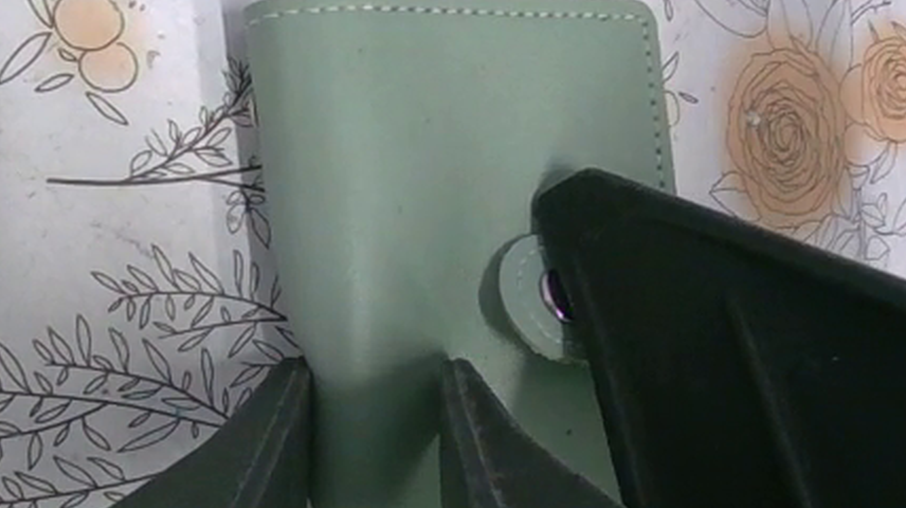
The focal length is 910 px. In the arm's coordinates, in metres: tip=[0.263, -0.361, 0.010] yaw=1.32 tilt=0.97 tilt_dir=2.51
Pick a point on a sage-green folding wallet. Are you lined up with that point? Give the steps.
Sage-green folding wallet: pixel (441, 98)
Where the gripper would land if lowered straight down: (378, 375)
Gap right in the picture ≈ 0.007 m
Gap up in the picture ≈ 0.045 m
Picture right, in the arm's axes = (cos(yaw), sin(yaw)) = (cos(1.32), sin(1.32)) = (0.248, 0.969)
Picture up, in the arm's axes = (-sin(yaw), cos(yaw)) = (-0.969, 0.248)
Move = gap right × picture right + gap up × picture up = 0.007 × (0.248, 0.969) + 0.045 × (-0.969, 0.248) = (-0.042, 0.018) m
Target = tip + move = (0.263, -0.361) + (-0.042, 0.018) = (0.221, -0.343) m
Distance to move = √((-0.042)² + 0.018²) = 0.046 m
Lined up (within 0.02 m)? 0.046 ≥ 0.02, so no
